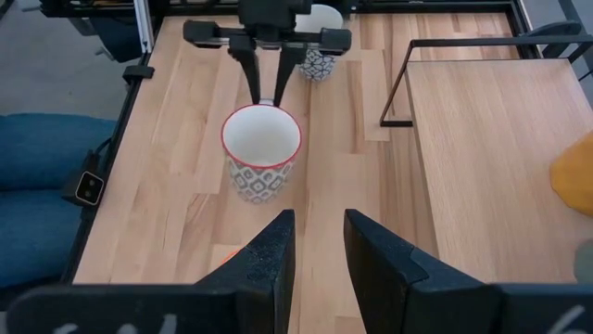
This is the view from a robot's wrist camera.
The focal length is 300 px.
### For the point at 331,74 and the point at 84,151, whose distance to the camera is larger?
point at 84,151

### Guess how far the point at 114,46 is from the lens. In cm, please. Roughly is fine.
108

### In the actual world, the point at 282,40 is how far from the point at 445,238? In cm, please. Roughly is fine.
27

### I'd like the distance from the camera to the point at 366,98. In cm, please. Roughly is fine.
54

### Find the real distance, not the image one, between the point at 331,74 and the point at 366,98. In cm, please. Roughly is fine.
8

